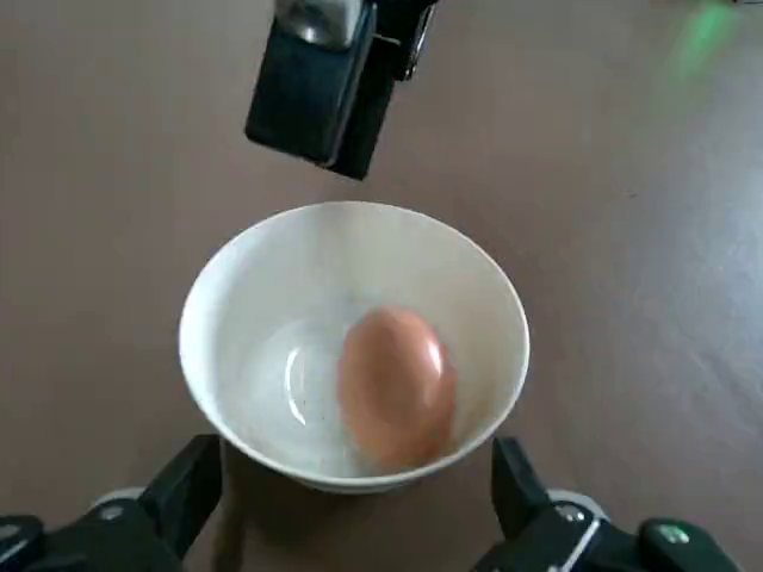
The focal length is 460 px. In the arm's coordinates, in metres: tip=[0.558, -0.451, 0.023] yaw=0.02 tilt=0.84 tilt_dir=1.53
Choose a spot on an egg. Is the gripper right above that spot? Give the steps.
Egg: pixel (395, 387)
Going straight down, the gripper lands at: (358, 451)
Error right in the image ≈ 0.012 m
Error up in the image ≈ 0.019 m
Image right, in the arm's axes = (cos(yaw), sin(yaw)) = (cos(0.02), sin(0.02)) = (1.000, 0.020)
Image up, in the arm's axes = (-sin(yaw), cos(yaw)) = (-0.020, 1.000)
Move = error right × image right + error up × image up = 0.012 × (1.000, 0.020) + 0.019 × (-0.020, 1.000) = (0.012, 0.019) m
Goal = tip + move = (0.558, -0.451) + (0.012, 0.019) = (0.570, -0.432) m
Distance to move = √(0.012² + 0.019²) = 0.022 m
Lined up (within 0.02 m)? 0.022 ≥ 0.02, so no
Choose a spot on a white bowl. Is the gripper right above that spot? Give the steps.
White bowl: pixel (256, 346)
Going straight down, the gripper lands at: (358, 451)
Error right in the image ≈ -0.040 m
Error up in the image ≈ 0.036 m
Image right, in the arm's axes = (cos(yaw), sin(yaw)) = (cos(0.02), sin(0.02)) = (1.000, 0.020)
Image up, in the arm's axes = (-sin(yaw), cos(yaw)) = (-0.020, 1.000)
Move = error right × image right + error up × image up = -0.040 × (1.000, 0.020) + 0.036 × (-0.020, 1.000) = (-0.041, 0.035) m
Goal = tip + move = (0.558, -0.451) + (-0.041, 0.035) = (0.517, -0.416) m
Distance to move = √((-0.041)² + 0.035²) = 0.054 m
Lined up (within 0.02 m)? 0.054 ≥ 0.02, so no
